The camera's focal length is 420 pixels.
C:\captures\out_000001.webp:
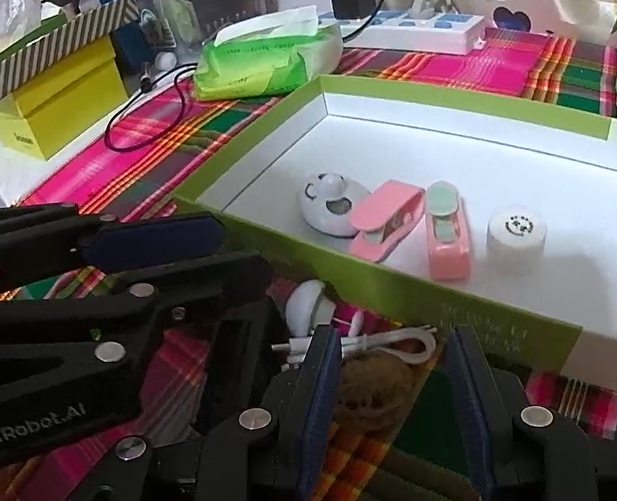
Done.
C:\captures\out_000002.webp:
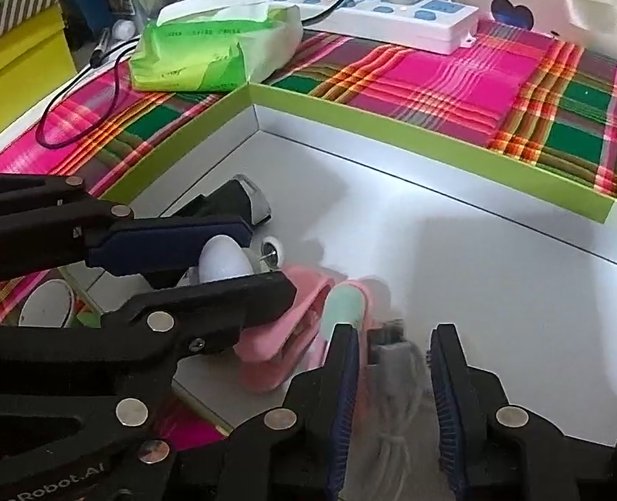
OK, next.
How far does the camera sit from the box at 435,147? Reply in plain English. Roughly 18.1 centimetres.
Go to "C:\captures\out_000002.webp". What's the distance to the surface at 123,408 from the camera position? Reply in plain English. About 7.8 centimetres from the camera.
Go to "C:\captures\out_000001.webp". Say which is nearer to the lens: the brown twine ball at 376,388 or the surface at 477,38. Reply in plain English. That would be the brown twine ball at 376,388.
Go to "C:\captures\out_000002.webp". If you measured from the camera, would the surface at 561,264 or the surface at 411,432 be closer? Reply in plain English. The surface at 411,432 is the nearer one.
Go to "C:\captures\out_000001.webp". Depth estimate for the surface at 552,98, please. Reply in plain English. 28.0 centimetres, roughly.
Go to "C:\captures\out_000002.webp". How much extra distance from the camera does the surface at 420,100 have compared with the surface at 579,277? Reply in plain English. Roughly 10.9 centimetres.
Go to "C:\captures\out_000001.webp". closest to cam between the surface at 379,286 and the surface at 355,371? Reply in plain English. The surface at 355,371 is nearer the lens.
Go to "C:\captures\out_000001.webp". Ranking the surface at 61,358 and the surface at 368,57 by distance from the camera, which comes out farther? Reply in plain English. The surface at 368,57.
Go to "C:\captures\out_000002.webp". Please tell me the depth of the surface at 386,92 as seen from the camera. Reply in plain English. Roughly 27.6 centimetres.
